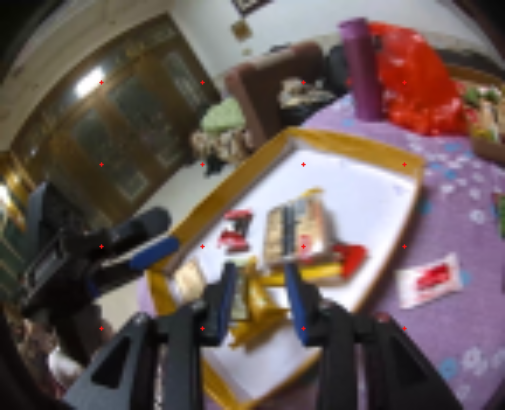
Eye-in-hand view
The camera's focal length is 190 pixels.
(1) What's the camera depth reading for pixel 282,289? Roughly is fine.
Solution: 18 cm
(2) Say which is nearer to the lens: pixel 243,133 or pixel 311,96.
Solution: Pixel 311,96
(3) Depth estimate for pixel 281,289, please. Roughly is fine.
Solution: 18 cm
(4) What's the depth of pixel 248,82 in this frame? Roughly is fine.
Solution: 102 cm
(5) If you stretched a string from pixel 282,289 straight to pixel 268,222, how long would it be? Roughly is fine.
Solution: 8 cm
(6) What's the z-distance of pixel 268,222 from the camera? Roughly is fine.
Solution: 22 cm
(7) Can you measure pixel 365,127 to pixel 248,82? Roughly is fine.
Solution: 104 cm
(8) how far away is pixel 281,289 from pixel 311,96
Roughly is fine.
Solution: 133 cm
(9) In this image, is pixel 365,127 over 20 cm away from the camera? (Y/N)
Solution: Y
